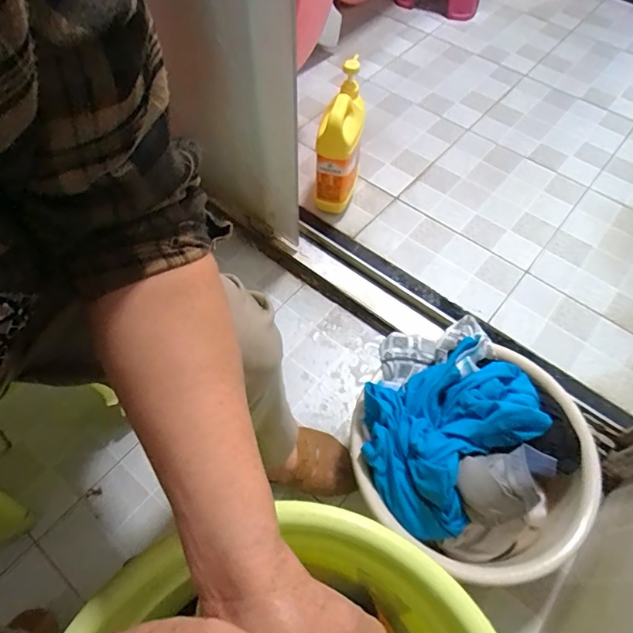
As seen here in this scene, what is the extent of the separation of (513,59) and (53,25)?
4.541 ft

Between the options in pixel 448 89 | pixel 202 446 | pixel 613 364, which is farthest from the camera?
pixel 448 89

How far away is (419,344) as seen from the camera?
0.685 metres

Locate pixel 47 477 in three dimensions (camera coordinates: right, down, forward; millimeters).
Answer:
(-410, 245, 716)

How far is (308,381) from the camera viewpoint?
801mm

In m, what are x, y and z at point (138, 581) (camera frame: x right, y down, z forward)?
(-0.134, 0.199, 0.353)

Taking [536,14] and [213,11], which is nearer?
[213,11]

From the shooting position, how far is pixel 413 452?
0.584 meters

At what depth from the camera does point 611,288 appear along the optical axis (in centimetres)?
87.9

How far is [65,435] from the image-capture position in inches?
29.46

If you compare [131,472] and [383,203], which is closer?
[131,472]

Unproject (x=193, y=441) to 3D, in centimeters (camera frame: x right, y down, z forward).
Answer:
(-6.6, 6.7, 25.1)

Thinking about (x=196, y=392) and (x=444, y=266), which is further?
(x=444, y=266)

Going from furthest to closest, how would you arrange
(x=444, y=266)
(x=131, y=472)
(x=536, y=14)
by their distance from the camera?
(x=536, y=14) → (x=444, y=266) → (x=131, y=472)

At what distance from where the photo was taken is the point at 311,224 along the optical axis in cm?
91.0

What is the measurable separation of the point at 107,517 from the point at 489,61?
138.2 cm

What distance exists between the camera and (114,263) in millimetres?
271

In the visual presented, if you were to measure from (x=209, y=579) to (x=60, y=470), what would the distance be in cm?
60.3

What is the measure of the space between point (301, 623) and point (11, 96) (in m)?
0.259

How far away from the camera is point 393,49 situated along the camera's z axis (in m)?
1.316

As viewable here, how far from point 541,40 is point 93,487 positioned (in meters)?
1.534

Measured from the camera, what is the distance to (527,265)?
0.913 metres

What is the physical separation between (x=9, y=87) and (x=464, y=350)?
1.893ft
